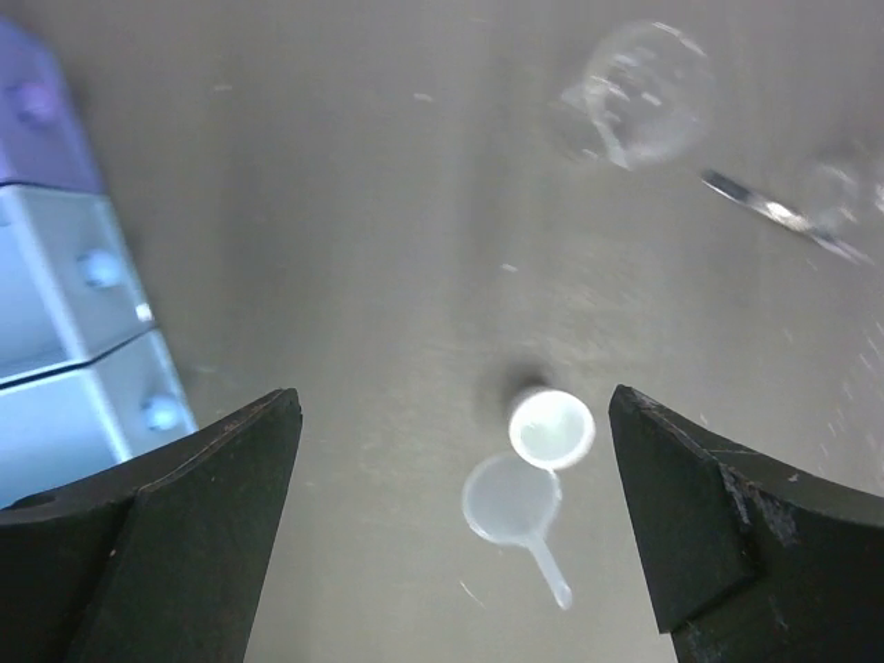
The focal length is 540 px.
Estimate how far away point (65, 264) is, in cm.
22.5
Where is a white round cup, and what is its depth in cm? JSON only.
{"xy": [550, 421], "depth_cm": 31.0}
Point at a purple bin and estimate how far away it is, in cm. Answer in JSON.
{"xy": [44, 145], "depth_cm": 23.7}
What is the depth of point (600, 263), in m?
0.327
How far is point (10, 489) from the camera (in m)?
0.303
